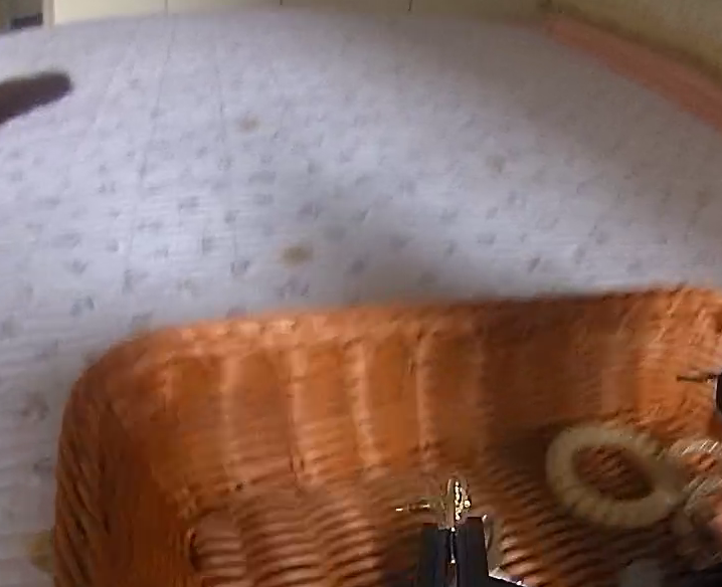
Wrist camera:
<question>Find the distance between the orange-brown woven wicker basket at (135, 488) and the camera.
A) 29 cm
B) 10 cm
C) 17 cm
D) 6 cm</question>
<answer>C</answer>
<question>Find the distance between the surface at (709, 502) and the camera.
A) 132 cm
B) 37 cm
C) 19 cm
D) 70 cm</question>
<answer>C</answer>
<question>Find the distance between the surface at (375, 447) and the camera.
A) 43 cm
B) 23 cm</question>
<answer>B</answer>
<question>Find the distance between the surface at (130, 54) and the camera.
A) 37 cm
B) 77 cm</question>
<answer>B</answer>
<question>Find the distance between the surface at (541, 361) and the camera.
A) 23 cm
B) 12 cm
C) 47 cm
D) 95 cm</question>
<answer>A</answer>
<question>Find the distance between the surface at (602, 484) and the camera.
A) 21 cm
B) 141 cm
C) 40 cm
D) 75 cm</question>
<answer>A</answer>
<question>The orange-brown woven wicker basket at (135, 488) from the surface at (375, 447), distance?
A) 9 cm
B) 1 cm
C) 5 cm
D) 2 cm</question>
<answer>A</answer>
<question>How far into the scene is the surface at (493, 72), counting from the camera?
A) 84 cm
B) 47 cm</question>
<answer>A</answer>
